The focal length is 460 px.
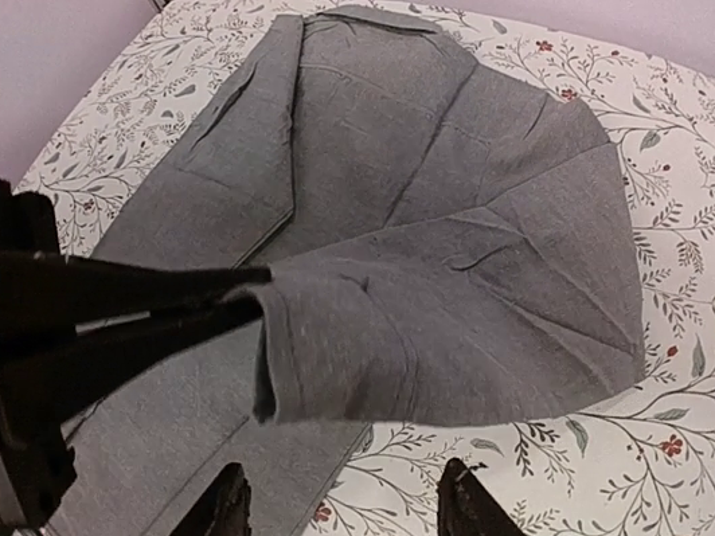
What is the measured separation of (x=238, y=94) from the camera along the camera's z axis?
451 mm

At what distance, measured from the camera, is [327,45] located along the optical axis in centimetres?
45.0

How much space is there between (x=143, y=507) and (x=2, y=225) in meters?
0.289

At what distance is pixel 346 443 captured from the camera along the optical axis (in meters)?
0.303

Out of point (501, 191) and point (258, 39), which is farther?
point (258, 39)

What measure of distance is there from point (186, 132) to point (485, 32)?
0.351m

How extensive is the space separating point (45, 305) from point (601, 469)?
12.50 inches

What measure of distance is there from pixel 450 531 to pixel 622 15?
51.2 cm

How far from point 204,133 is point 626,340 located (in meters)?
0.421

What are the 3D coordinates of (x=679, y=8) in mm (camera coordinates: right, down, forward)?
(333, -257, 334)

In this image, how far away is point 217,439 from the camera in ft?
1.048

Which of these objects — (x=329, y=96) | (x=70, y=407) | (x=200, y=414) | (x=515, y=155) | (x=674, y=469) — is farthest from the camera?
(x=329, y=96)

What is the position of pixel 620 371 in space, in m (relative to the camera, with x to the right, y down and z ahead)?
(0.179, 0.072, 0.273)

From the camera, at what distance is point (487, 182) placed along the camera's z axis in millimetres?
364

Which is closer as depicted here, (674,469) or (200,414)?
(674,469)

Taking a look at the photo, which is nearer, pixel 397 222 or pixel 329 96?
pixel 397 222

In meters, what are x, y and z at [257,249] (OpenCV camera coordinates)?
(-0.084, -0.016, 0.379)

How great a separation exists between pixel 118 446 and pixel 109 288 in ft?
1.029

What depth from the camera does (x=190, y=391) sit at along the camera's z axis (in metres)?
0.341

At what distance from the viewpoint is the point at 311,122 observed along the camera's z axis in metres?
0.428

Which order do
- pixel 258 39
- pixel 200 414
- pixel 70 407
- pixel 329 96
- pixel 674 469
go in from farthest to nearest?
pixel 258 39
pixel 329 96
pixel 200 414
pixel 674 469
pixel 70 407

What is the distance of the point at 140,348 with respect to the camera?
0.097 m

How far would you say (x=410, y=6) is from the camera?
1.612 feet
